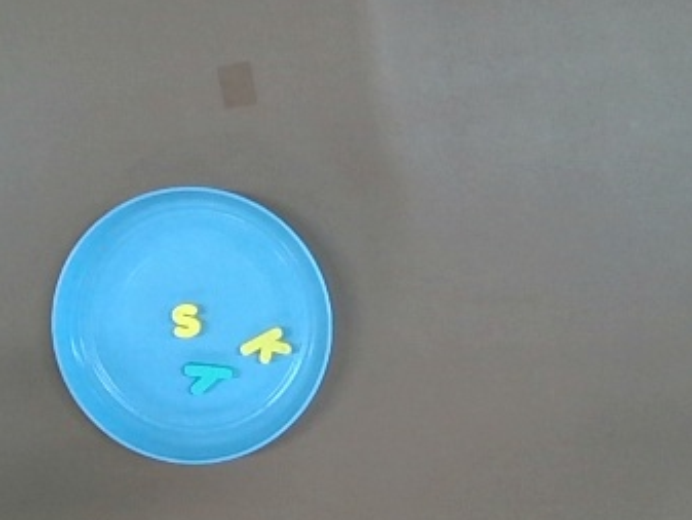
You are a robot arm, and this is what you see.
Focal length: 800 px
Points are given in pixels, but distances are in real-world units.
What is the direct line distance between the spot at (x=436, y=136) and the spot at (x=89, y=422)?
Around 33.0 centimeters, point to point.

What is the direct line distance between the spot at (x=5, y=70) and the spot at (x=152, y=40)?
Around 10.8 centimeters, point to point.

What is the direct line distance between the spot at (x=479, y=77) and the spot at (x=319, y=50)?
Around 11.5 centimeters, point to point.

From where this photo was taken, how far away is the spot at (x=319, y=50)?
I'd estimate 56.8 centimeters.

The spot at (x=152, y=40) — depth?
Depth: 56.1 centimeters.

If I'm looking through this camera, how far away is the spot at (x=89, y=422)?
It's 57.9 centimeters away.

